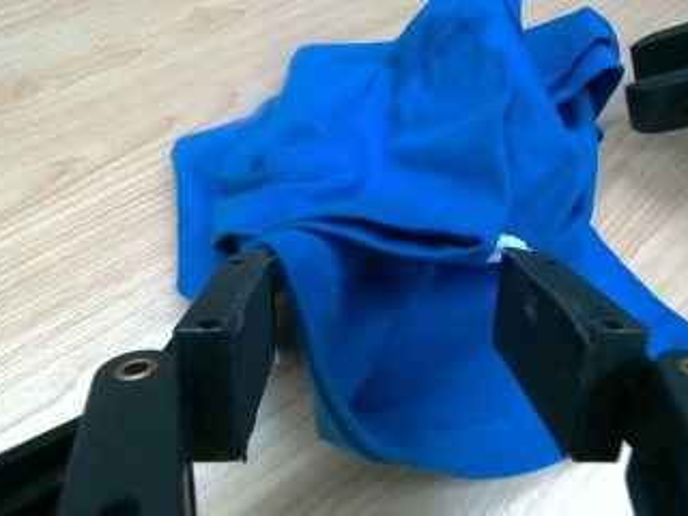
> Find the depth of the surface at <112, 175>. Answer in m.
0.195
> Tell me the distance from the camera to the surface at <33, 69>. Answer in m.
0.229
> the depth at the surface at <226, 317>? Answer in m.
0.075
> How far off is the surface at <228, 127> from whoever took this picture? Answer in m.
0.204
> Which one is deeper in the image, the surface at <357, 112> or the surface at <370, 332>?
surface at <357, 112>
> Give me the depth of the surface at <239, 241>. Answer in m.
0.153
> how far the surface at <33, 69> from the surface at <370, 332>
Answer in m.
0.219
